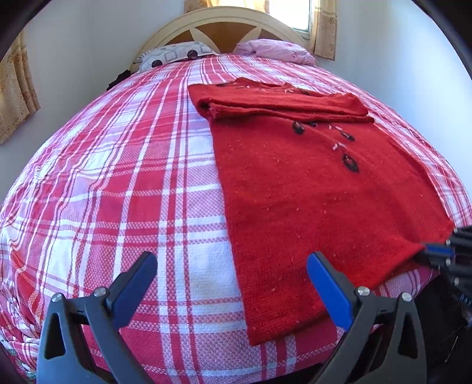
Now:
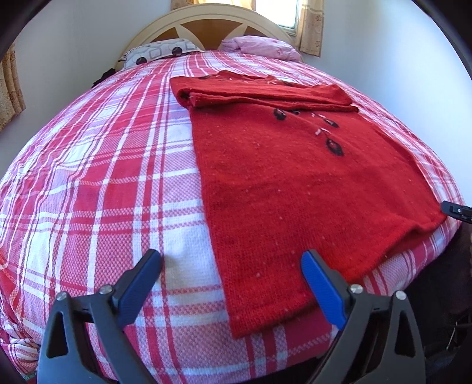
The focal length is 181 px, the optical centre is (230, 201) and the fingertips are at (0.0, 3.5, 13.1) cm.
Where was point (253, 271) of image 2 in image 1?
[270, 286]
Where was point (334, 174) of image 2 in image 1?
[349, 192]
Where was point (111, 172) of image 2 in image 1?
[134, 184]
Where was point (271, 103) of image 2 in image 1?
[289, 115]
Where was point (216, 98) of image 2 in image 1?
[236, 110]
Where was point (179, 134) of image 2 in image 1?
[200, 147]
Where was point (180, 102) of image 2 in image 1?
[200, 112]
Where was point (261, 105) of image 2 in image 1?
[280, 118]
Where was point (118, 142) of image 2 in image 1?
[139, 152]
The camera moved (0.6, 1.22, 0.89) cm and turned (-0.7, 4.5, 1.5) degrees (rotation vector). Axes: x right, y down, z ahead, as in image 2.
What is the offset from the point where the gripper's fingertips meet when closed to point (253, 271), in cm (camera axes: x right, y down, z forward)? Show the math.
In image 1: (270, 286)
Lens distortion: too large to triangulate
Depth ≈ 10.1 cm
Right of the camera ≈ 1.4 cm
Down from the camera ≈ 4.1 cm
Offset = (right, down, depth) - fingertips = (1.4, 4.1, 10.1) - (0.0, 3.5, 13.1) = (1.4, 0.6, -3.0) cm
Between the fingers? maybe
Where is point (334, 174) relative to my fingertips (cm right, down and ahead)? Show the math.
In image 1: (349, 192)
Lens distortion: too large to triangulate
Depth ≈ 15.9 cm
Right of the camera ≈ 10.4 cm
Down from the camera ≈ -2.7 cm
Offset = (right, down, depth) - fingertips = (10.4, -2.7, 15.9) - (0.0, 3.5, 13.1) = (10.4, -6.2, 2.8) cm
Between the fingers? no
